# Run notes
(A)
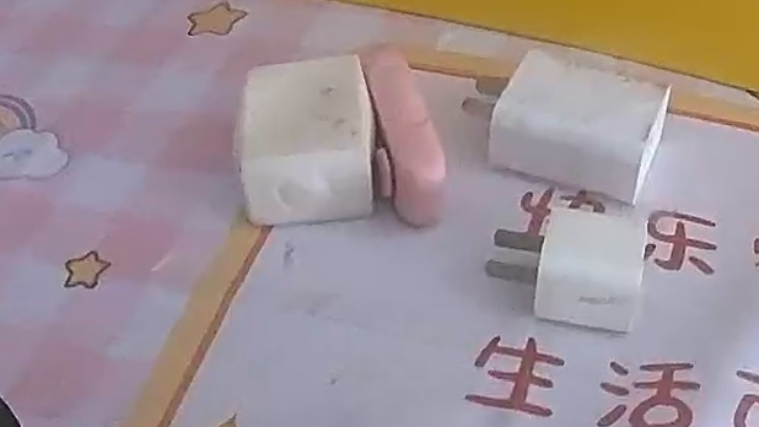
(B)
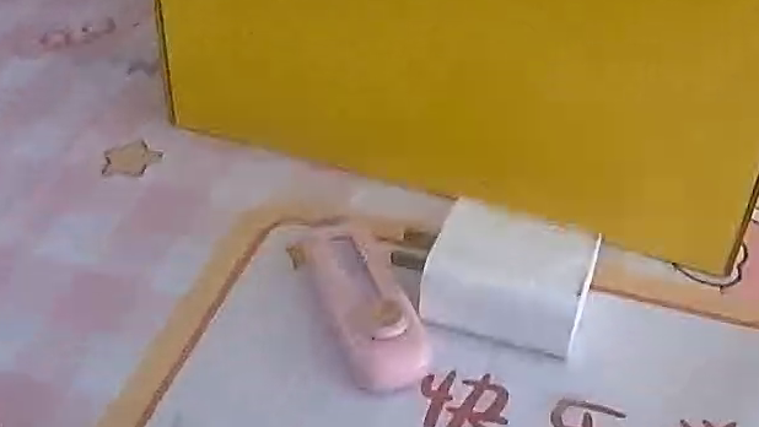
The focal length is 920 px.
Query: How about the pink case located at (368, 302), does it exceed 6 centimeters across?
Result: no
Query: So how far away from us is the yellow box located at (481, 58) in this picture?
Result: 30.5 centimeters
